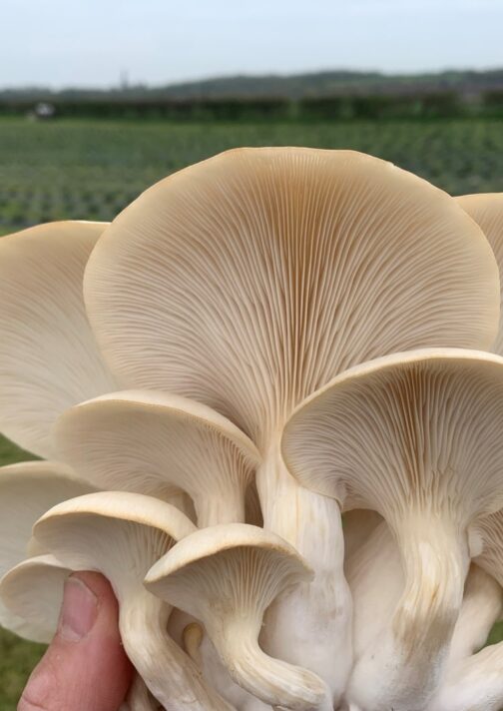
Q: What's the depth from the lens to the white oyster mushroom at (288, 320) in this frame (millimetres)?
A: around 313 mm
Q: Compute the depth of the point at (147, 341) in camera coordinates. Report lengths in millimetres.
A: around 322 mm
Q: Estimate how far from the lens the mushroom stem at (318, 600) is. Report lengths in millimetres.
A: around 305 mm
